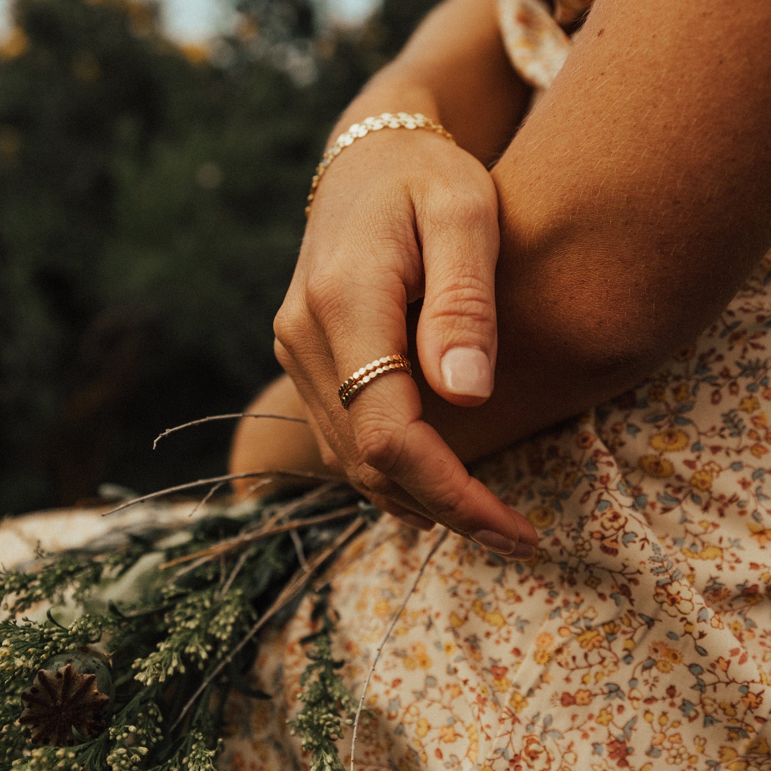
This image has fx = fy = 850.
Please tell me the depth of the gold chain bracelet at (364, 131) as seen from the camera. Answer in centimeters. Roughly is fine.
Estimated at 25 cm.
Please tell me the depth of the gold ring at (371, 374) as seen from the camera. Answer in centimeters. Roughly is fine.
Estimated at 20 cm.
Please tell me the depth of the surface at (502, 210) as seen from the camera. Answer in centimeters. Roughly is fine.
Estimated at 22 cm.
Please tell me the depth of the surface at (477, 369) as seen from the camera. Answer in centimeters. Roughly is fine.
Estimated at 19 cm.
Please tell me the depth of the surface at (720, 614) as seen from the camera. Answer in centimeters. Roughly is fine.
Estimated at 23 cm.
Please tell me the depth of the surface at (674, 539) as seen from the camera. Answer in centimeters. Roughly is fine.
Estimated at 23 cm.
